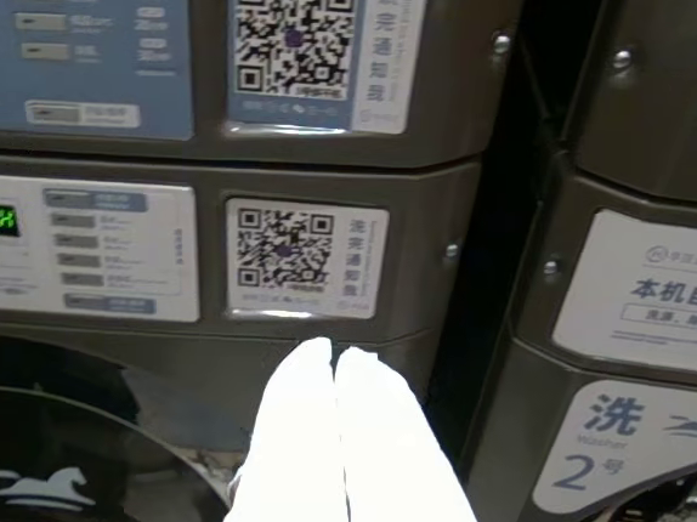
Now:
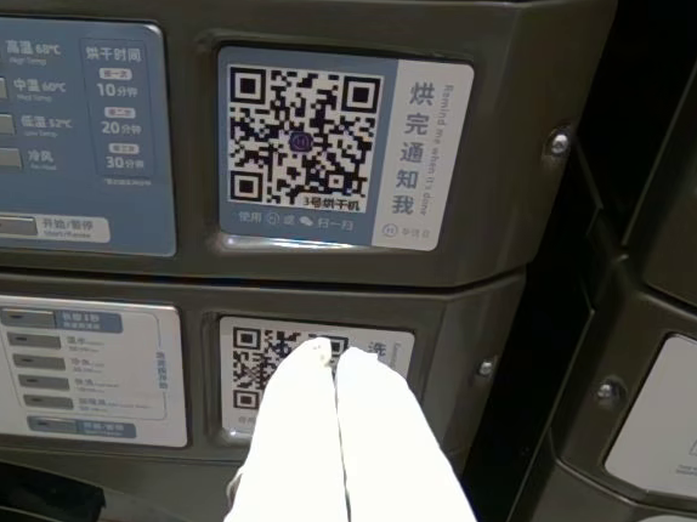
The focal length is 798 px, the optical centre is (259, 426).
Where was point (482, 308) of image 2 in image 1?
[445, 192]
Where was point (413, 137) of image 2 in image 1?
[382, 33]
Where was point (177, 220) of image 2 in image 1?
[194, 107]
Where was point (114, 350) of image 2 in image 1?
[140, 228]
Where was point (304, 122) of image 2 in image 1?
[296, 21]
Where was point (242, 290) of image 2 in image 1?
[246, 172]
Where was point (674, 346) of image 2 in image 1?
[602, 219]
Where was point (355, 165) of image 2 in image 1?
[337, 58]
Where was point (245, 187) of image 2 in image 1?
[249, 79]
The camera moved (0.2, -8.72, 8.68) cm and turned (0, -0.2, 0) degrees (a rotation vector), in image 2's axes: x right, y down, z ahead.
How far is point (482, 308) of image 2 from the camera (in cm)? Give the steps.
Same point in image 1: (445, 192)
Lens distortion: small
With the camera's turn undone = (445, 192) rotated by (0, 0.2, 0) degrees = (448, 192)
Shift in y = 192 - 308 = -116 px
Pixels from centre = 192 - 426 = -234 px
Depth = (focal length × move down - pixels from centre × move ahead) / shift = (798 × (-8.72) - (-234) × 8.68) / (-116) = (-6958.56 - (-2031.12)) / (-116) = -4927.44 / (-116) = 42.5 cm
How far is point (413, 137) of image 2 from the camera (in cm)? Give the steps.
Same point in image 1: (382, 33)
Lens distortion: small
With the camera's turn undone = (382, 33) rotated by (0, 0.2, 0) degrees = (385, 33)
Shift in y = 33 - 137 = -104 px
Pixels from centre = 33 - 426 = -393 px
Depth = (focal length × move down - pixels from centre × move ahead) / shift = (798 × (-8.72) - (-393) × 8.68) / (-104) = (-6958.56 - (-3411.24)) / (-104) = -3547.32 / (-104) = 34.1 cm
